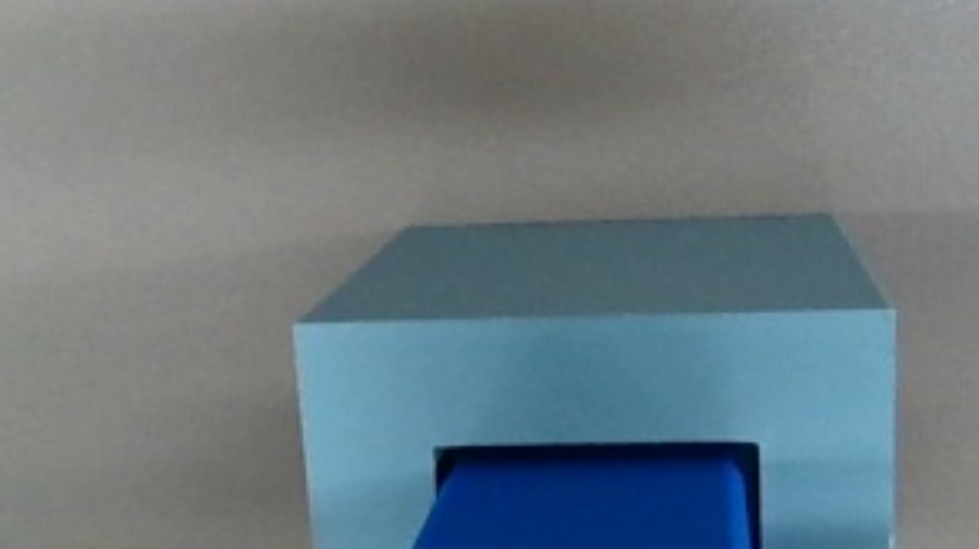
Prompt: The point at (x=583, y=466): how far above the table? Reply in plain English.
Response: Measured up from the table, the point at (x=583, y=466) is at 0.082 metres.

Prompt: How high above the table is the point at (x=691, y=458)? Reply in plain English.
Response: The point at (x=691, y=458) is 0.079 metres above the table.

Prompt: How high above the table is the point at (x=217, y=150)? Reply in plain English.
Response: The point at (x=217, y=150) is 0.000 metres above the table.

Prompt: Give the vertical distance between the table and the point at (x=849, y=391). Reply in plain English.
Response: Measured up from the table, the point at (x=849, y=391) is at 0.078 metres.

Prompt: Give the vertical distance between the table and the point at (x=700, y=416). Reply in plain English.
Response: Measured up from the table, the point at (x=700, y=416) is at 0.079 metres.

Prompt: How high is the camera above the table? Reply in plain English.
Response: The camera is 0.268 metres above the table.

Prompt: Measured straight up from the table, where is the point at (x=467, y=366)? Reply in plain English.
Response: Measured up from the table, the point at (x=467, y=366) is at 0.079 metres.

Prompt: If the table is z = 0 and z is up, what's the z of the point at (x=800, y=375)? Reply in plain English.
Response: Measured up from the table, the point at (x=800, y=375) is at 0.079 metres.

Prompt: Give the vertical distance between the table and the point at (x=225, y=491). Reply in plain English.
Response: The point at (x=225, y=491) is 0.000 metres above the table.

